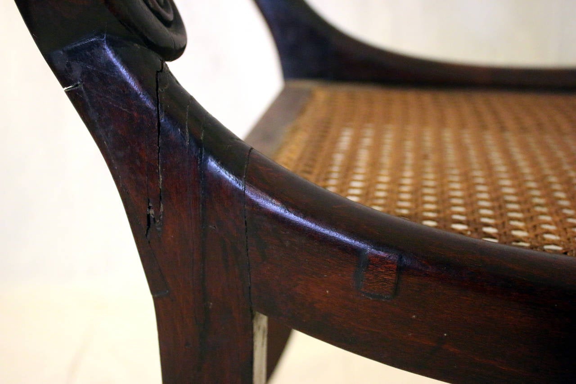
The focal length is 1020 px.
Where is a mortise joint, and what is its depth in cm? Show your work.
Location: (377, 273)
Edges: (375, 299), (380, 250)
Size in pixels = sqrt((380 - 375)^2 + (299 - 250)^2) = 49 px
True size: about 1.4 cm
Distance = focal length * true size / size in pixels = 1020 * 1.4 / 49 = 29.1 cm
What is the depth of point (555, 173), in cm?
40.7
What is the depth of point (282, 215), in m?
0.293
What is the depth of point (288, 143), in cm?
42.1
